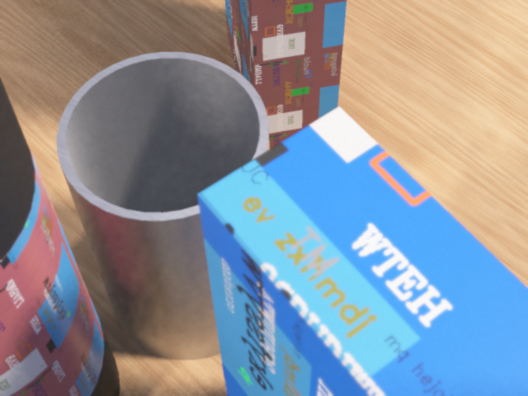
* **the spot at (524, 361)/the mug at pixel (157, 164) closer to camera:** the spot at (524, 361)
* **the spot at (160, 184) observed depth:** 14.8 inches
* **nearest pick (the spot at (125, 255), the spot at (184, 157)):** the spot at (125, 255)
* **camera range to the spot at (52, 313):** 10.4 inches
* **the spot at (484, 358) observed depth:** 6.7 inches
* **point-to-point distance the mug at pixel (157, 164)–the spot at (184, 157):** 0.5 inches
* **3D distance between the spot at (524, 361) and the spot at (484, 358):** 0.3 inches
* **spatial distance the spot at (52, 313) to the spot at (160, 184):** 4.8 inches
